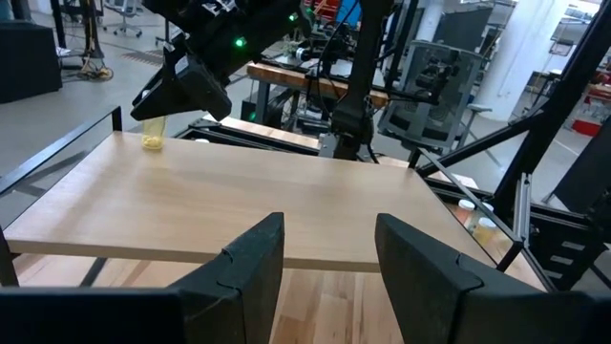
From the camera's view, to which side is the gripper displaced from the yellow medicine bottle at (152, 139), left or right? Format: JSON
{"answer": "right"}
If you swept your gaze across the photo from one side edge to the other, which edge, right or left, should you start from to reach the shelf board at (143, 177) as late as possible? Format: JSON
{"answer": "right"}
